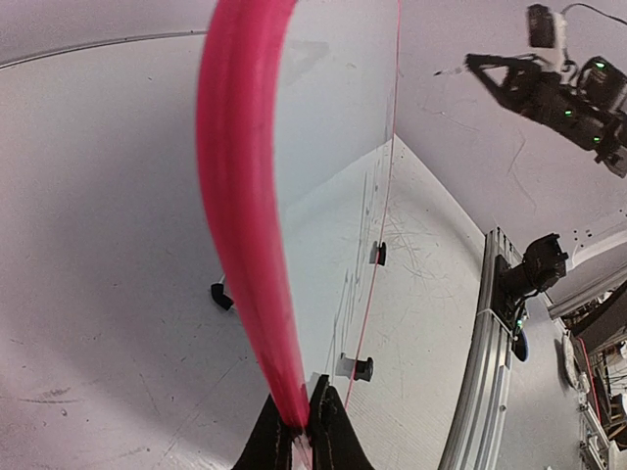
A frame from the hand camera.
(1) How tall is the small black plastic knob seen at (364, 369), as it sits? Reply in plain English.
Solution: I'd say 26 millimeters.
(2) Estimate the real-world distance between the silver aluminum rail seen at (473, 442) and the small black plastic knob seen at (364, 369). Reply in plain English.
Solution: Looks like 215 millimeters.
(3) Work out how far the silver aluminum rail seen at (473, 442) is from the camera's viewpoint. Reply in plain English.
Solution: Maybe 332 millimeters.
